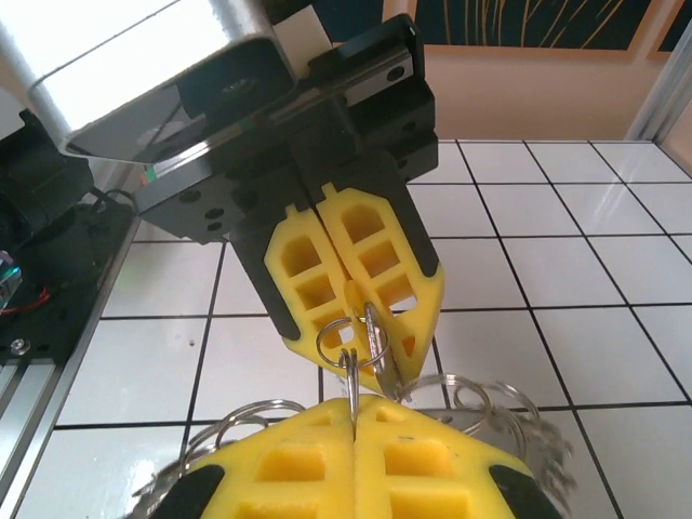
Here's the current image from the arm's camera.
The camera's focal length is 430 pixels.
<question>In this picture, how far from the camera is the surface at (269, 283) (centimetres)?</question>
<answer>approx. 12.6 centimeters</answer>
<question>In this picture, how far from the camera is the surface at (203, 440) (centimetres)?</question>
<answer>approx. 30.2 centimeters</answer>
<question>In this picture, how far from the camera is the surface at (410, 218) (centimetres)?</question>
<answer>approx. 12.1 centimeters</answer>
